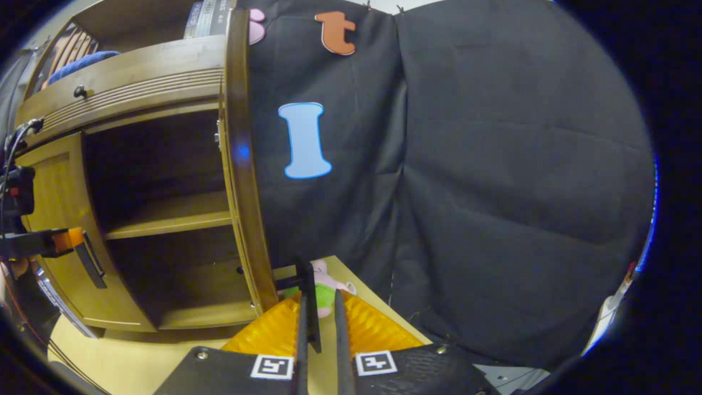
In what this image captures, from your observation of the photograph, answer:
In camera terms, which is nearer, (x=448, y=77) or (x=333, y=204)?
(x=448, y=77)

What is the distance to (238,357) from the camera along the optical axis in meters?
0.06

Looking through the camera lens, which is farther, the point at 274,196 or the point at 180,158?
the point at 274,196

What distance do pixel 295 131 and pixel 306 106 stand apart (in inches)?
4.34

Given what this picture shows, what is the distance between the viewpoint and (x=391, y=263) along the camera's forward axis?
1117mm

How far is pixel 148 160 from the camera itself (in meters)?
0.40

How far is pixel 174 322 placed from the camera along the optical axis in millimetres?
324

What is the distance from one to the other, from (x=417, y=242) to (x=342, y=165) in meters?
0.52

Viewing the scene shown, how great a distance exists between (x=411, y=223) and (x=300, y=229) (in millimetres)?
481

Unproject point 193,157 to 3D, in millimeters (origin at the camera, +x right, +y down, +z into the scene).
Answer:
(-389, -117, 470)

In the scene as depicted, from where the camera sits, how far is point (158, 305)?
14.00 inches

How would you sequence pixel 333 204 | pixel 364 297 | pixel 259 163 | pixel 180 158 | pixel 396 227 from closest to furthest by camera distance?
pixel 180 158, pixel 364 297, pixel 259 163, pixel 333 204, pixel 396 227

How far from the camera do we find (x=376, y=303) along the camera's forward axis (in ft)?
1.93

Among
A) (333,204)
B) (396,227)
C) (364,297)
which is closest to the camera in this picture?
(364,297)

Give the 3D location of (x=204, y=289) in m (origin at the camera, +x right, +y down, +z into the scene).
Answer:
(-0.376, 0.280, 0.471)

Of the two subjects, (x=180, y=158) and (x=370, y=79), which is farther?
(x=370, y=79)

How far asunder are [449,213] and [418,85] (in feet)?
1.81

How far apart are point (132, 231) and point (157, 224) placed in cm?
5.1

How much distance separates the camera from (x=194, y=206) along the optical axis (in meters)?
0.38

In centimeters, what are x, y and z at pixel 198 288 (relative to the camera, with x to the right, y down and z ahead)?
(-39.3, 28.1, 46.9)

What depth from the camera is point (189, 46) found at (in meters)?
0.22

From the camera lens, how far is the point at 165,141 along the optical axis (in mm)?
413

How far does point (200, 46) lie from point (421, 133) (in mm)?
772
